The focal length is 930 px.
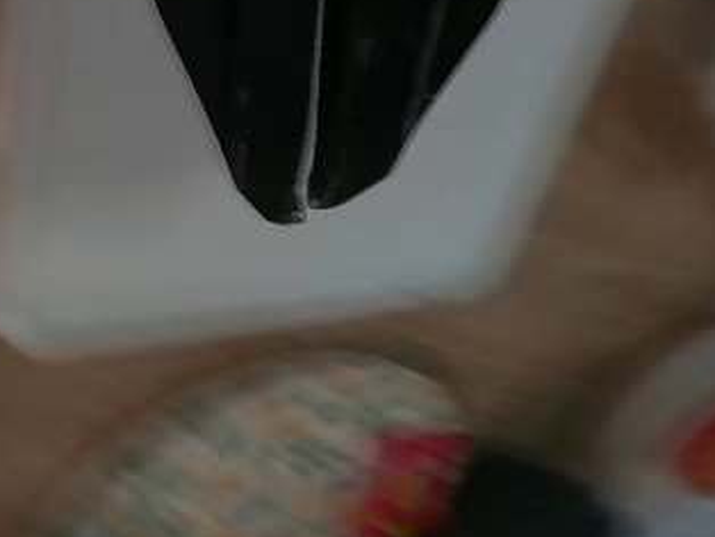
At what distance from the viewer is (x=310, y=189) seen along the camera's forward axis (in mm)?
97

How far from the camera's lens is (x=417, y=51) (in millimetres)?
76

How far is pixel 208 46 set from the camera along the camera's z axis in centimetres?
7.5

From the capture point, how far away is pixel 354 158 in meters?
0.090

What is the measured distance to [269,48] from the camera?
0.249 ft

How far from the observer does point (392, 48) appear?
3.01 inches

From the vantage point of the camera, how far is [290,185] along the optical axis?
0.308 feet

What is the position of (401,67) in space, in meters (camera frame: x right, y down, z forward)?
(0.003, -0.017, 0.078)

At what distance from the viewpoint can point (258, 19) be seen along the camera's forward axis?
7.3 cm

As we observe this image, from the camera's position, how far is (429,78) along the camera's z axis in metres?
0.081
